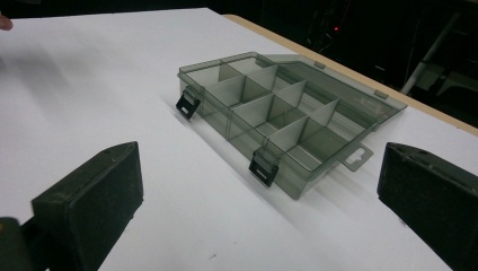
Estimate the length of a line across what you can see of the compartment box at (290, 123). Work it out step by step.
Real size ≈ 21.9 cm
Opposite edges: (179, 70), (365, 159)
Apparent size = sqrt((365 - 179)^2 + (159 - 70)^2) = 206 px
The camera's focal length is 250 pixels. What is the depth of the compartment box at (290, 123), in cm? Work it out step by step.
Depth = focal length * real size / apparent size = 250 * 21.9 / 206 = 26.6 cm
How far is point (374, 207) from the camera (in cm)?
22.8
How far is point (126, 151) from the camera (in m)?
0.081
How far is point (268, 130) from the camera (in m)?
0.291
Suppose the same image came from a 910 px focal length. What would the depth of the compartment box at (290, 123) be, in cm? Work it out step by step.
Depth = focal length * real size / apparent size = 910 * 21.9 / 206 = 96.7 cm
